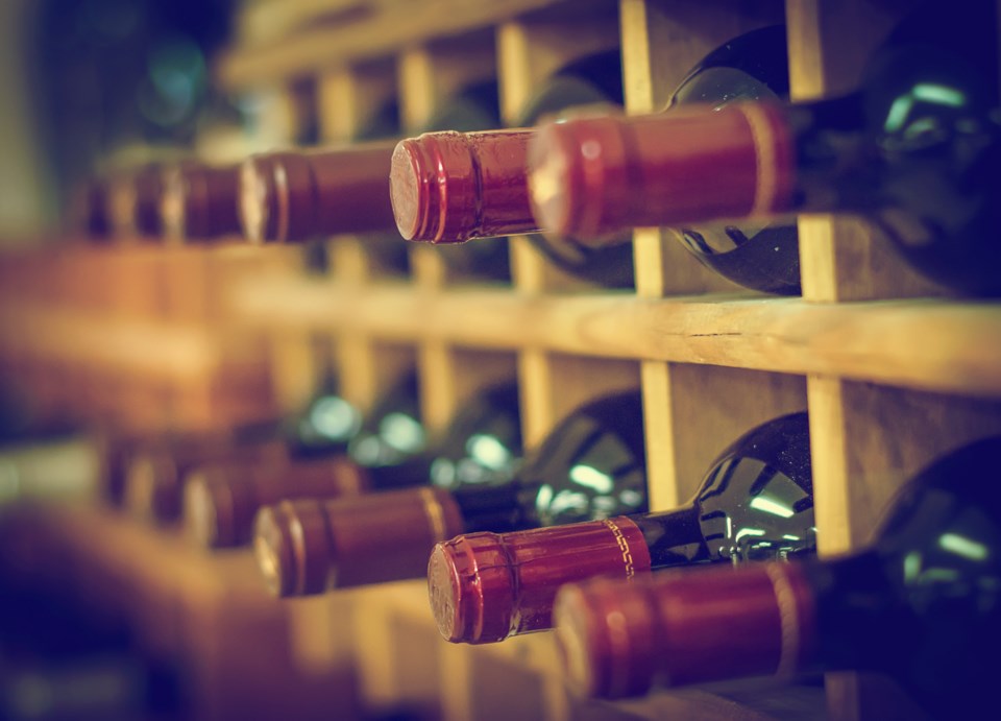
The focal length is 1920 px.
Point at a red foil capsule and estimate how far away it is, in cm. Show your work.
Pixel: (685, 627)
Edges: (560, 642), (812, 613)
Apparent size = √((812 − 560)² + (642 − 613)²) = 254 px
Physical size ≈ 5.8 cm
Depth = focal length × physical size / apparent size = 1920 × 5.8 / 254 = 43.8 cm
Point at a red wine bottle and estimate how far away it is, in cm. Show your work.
Pixel: (463, 502)
Edges: (263, 568), (641, 442)
Apparent size = √((641 − 263)² + (568 − 442)²) = 398 px
Physical size ≈ 12.3 cm
Depth = focal length × physical size / apparent size = 1920 × 12.3 / 398 = 59.3 cm
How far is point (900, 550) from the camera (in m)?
0.468
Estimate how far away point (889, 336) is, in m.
0.459
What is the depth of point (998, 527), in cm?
46.0
